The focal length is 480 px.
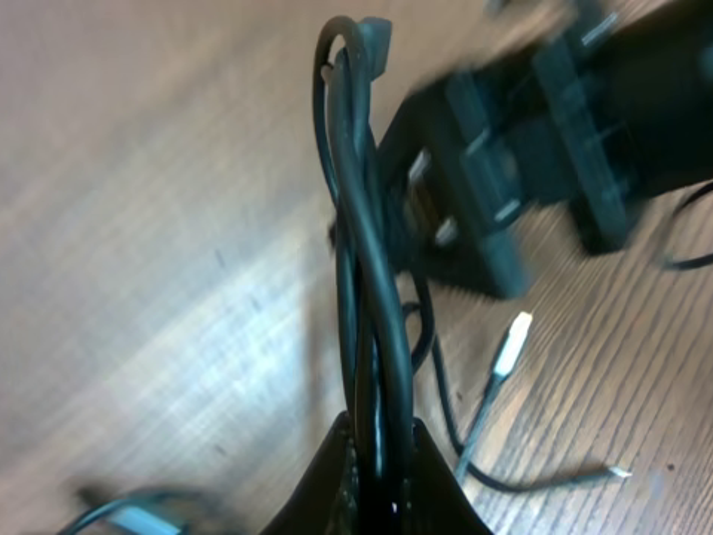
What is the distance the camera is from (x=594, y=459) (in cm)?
26.6

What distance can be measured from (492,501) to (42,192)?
0.957 ft

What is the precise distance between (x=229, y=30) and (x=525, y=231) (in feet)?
0.761

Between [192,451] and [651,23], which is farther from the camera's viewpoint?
[192,451]

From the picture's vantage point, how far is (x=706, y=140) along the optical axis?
12.7cm

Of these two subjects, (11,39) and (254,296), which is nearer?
(254,296)

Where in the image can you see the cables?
[360, 223]

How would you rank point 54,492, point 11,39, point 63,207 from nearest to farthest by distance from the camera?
point 54,492
point 63,207
point 11,39

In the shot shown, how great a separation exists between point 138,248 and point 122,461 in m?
0.107

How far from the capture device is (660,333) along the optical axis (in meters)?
0.297

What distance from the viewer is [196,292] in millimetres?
264

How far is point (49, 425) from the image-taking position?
0.234 meters

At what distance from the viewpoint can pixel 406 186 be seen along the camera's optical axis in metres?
0.154

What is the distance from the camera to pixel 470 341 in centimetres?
27.7

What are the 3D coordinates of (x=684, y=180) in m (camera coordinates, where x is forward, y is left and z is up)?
(0.139, -0.099, 0.026)

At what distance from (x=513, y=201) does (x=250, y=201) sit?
7.28 inches

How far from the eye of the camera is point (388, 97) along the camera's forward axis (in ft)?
1.055

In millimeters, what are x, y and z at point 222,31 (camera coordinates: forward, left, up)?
(318, 86, 152)
